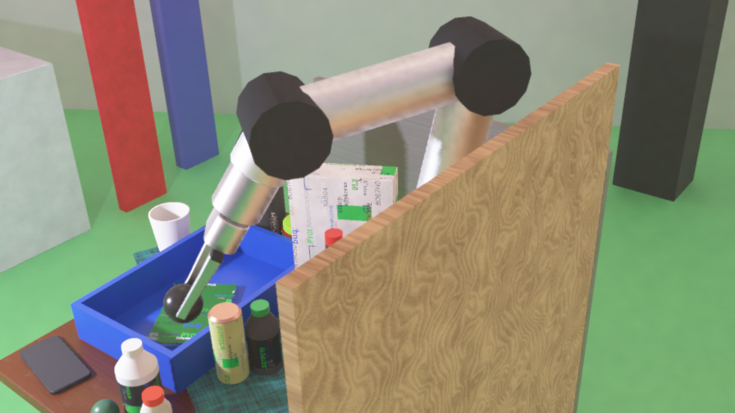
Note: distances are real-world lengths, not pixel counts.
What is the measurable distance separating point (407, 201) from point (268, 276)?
2.598 ft

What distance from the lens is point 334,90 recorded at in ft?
3.173

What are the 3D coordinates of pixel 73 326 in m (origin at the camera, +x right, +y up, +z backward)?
(-0.542, -0.222, -1.435)

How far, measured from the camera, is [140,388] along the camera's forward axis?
1176 millimetres

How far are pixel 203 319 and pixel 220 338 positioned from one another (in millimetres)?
199

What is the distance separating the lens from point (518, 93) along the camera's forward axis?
1.019 metres

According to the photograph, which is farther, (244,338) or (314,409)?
(244,338)

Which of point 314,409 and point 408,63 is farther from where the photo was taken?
point 408,63

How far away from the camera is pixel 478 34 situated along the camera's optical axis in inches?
39.17

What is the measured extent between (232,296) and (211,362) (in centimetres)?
18.9

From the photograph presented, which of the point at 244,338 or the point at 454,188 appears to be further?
the point at 244,338

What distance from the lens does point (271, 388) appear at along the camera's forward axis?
50.03 inches

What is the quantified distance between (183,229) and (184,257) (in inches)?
2.28

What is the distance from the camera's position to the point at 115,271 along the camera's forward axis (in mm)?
2834

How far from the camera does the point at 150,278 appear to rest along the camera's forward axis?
1490 millimetres

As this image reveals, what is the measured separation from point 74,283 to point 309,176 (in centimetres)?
178.2

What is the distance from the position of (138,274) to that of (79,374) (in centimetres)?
22.4

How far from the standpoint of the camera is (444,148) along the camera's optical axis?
3.481 feet

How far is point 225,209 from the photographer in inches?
39.29

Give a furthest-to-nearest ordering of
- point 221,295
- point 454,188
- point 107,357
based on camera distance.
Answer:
1. point 221,295
2. point 107,357
3. point 454,188

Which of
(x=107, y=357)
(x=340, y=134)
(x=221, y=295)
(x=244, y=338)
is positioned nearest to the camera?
(x=340, y=134)

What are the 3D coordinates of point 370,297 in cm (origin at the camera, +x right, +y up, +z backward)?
(0.3, -9.2, -78.5)

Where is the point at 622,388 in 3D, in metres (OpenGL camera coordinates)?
(0.729, -0.522, -2.228)
